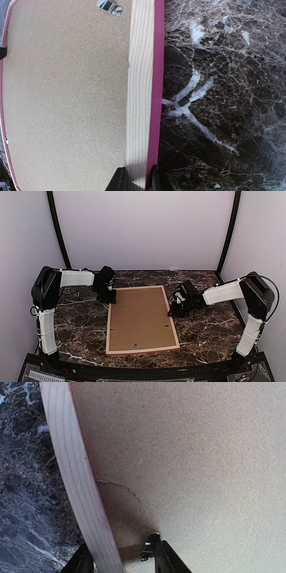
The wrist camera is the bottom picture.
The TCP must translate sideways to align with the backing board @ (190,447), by 39 millimeters right.
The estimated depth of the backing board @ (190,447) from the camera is 97 millimeters.
